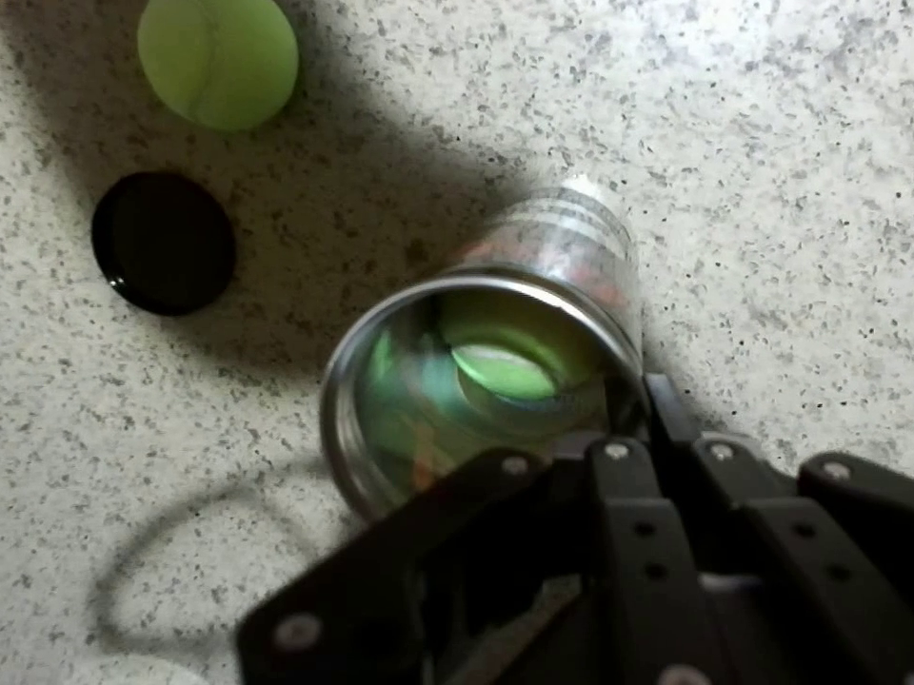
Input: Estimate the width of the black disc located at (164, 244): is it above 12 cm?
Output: no
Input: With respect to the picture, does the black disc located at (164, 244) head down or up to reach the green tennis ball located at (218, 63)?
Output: up
